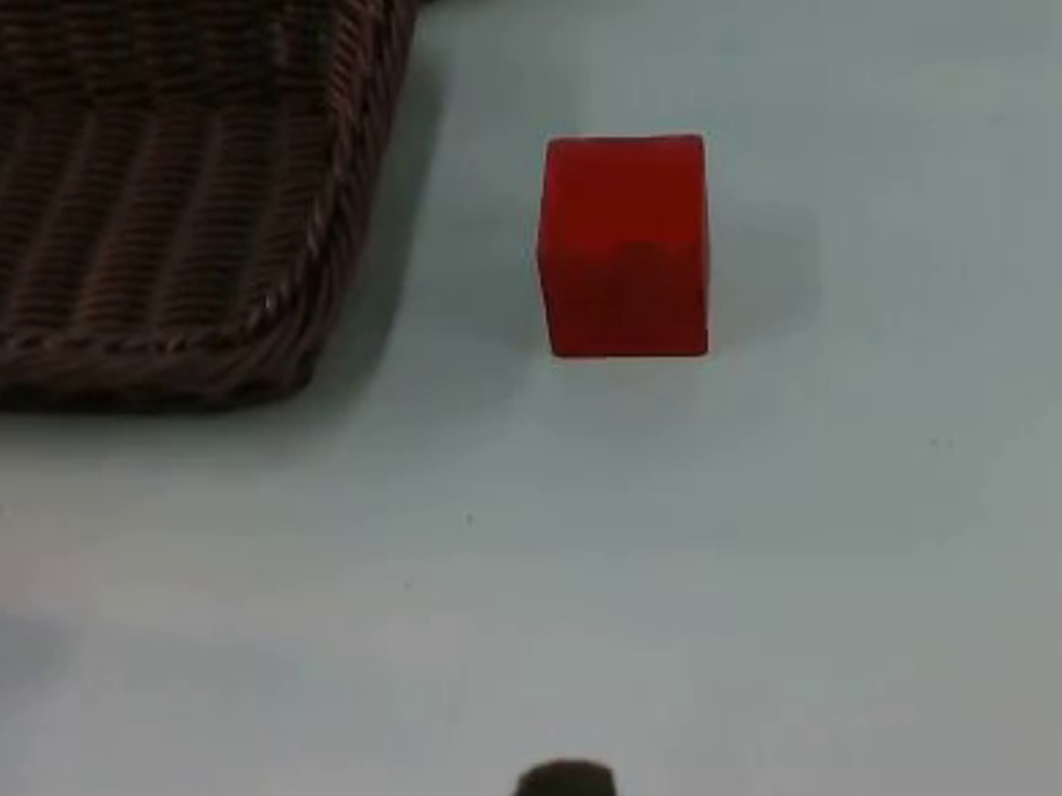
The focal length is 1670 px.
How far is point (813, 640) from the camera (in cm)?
45.2
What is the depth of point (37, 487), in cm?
49.5
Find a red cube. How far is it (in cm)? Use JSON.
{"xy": [621, 248], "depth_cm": 48.3}
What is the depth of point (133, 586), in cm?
47.2
